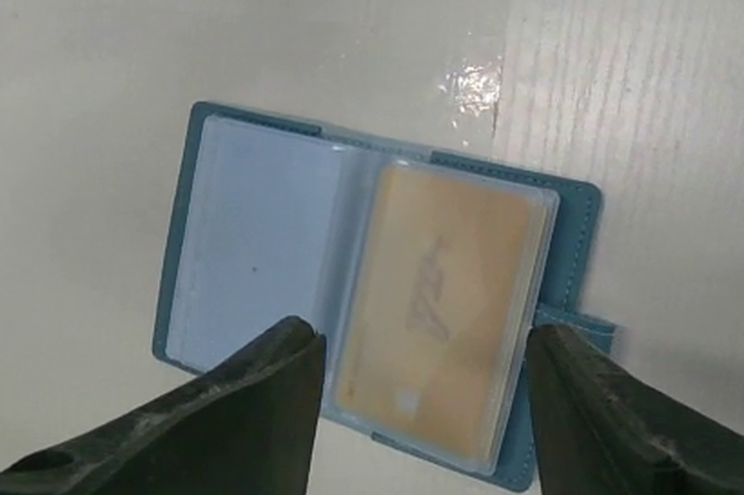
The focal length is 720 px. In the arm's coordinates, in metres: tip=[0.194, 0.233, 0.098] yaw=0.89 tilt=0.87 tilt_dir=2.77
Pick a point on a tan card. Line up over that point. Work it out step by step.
Tan card: pixel (449, 254)
Spot straight below the gripper: (514, 294)
Gap right in the picture ≈ -0.022 m
Gap up in the picture ≈ 0.012 m
Picture right, in the arm's axes = (cos(yaw), sin(yaw)) = (cos(0.89), sin(0.89)) = (0.629, 0.777)
Picture up, in the arm's axes = (-sin(yaw), cos(yaw)) = (-0.777, 0.629)
Move = gap right · picture right + gap up · picture up = -0.022 · (0.629, 0.777) + 0.012 · (-0.777, 0.629) = (-0.023, -0.010) m
Goal = tip + move = (0.194, 0.233) + (-0.023, -0.010) = (0.171, 0.223) m
Length of the move = √((-0.023)² + (-0.010)²) = 0.025 m
Lined up already (within 0.02 m)? 0.025 ≥ 0.02, so no
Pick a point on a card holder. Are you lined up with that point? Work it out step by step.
Card holder: pixel (276, 198)
Spot straight below the gripper: (514, 294)
Gap right in the picture ≈ -0.090 m
Gap up in the picture ≈ 0.030 m
Picture right, in the arm's axes = (cos(yaw), sin(yaw)) = (cos(0.89), sin(0.89)) = (0.629, 0.777)
Picture up, in the arm's axes = (-sin(yaw), cos(yaw)) = (-0.777, 0.629)
Move = gap right · picture right + gap up · picture up = -0.090 · (0.629, 0.777) + 0.030 · (-0.777, 0.629) = (-0.080, -0.051) m
Goal = tip + move = (0.194, 0.233) + (-0.080, -0.051) = (0.114, 0.182) m
Length of the move = √((-0.080)² + (-0.051)²) = 0.095 m
Lined up (within 0.02 m)? 0.095 ≥ 0.02, so no
